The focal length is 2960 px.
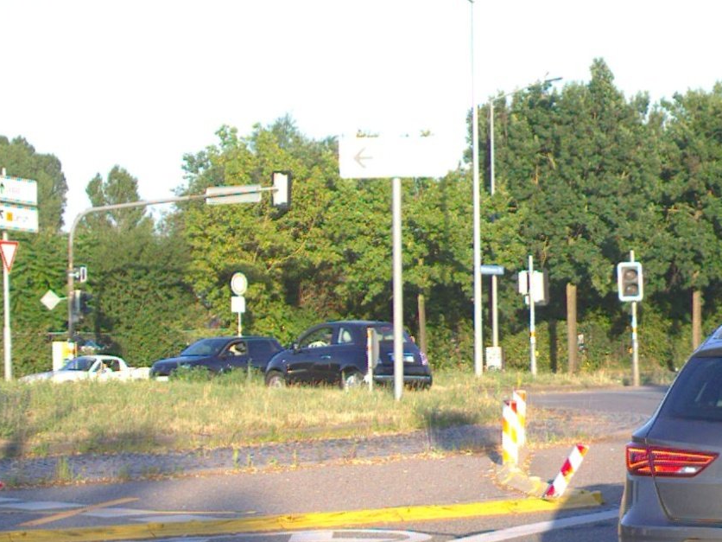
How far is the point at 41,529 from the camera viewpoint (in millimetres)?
17468

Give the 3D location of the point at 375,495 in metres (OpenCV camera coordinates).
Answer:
(0.10, 1.61, 21.26)

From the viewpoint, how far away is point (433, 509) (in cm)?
1931

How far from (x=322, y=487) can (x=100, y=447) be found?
3.78 meters

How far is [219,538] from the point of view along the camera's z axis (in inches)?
699

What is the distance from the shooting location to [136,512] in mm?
19737

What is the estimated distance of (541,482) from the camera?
22.4 metres

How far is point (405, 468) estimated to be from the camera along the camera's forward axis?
2420cm

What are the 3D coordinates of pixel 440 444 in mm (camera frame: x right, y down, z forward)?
(720, 1558, 26681)

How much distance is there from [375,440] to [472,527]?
8.51 metres

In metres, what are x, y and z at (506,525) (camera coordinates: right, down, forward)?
(0.92, 1.60, 18.74)

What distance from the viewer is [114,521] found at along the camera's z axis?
1903cm

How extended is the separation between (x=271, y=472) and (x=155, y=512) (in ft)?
12.6

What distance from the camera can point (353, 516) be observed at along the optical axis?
61.8 feet

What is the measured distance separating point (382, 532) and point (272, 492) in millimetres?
3305

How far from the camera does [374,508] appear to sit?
19.0 m
